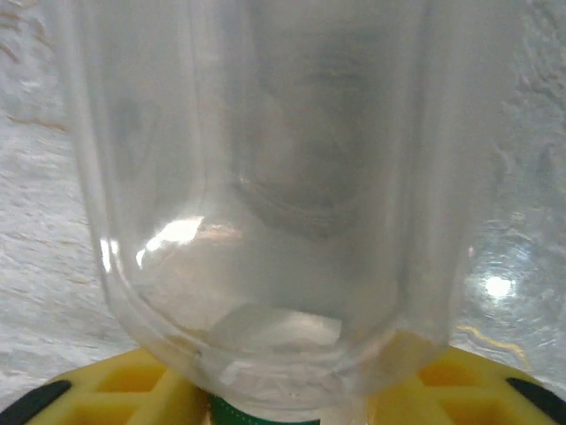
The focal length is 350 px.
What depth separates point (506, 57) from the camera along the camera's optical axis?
76 millimetres

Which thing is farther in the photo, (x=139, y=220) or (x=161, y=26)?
(x=139, y=220)

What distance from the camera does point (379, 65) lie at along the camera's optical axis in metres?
0.08

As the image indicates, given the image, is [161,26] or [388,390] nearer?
[388,390]

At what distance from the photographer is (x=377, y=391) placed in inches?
2.76

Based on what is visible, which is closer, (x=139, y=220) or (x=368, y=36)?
(x=368, y=36)

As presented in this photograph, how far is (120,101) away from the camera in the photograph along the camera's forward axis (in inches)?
3.91

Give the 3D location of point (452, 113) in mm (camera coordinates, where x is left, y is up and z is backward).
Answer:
(-41, 24, -83)

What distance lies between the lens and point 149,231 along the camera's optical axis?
11.2 centimetres

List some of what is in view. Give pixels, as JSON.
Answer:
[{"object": "clear bottle", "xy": [283, 177]}]

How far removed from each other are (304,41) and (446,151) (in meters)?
0.04

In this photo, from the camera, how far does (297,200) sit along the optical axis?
99 mm

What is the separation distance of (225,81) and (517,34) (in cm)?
6.8

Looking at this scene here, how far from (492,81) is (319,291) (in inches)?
2.81

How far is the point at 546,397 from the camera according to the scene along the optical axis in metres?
0.06

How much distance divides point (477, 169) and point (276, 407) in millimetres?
72

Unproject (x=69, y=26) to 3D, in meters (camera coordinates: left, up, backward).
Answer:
(0.059, 0.052, -0.094)

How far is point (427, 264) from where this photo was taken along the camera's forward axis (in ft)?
0.32
